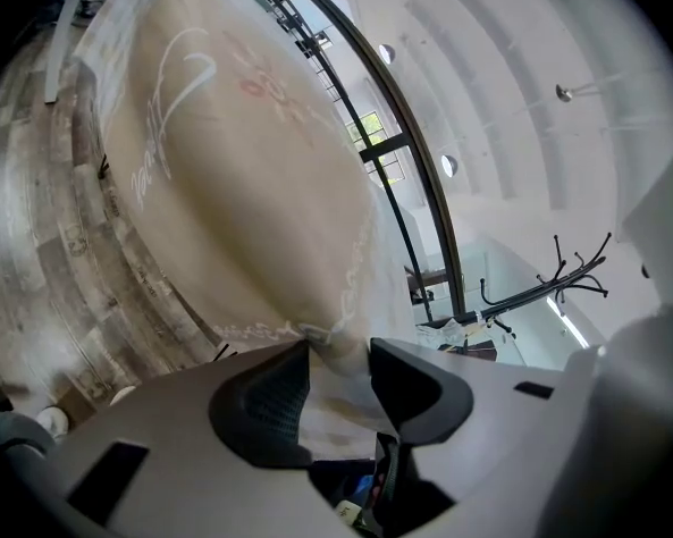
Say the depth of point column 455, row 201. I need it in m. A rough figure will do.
about 4.18 m
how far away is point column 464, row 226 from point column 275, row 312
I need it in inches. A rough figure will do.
about 181 in
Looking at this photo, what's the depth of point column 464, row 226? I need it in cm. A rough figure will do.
about 340 cm
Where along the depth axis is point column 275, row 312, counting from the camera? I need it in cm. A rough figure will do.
about 9 cm
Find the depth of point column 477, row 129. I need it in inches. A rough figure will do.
about 108 in
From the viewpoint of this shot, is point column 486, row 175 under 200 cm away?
no
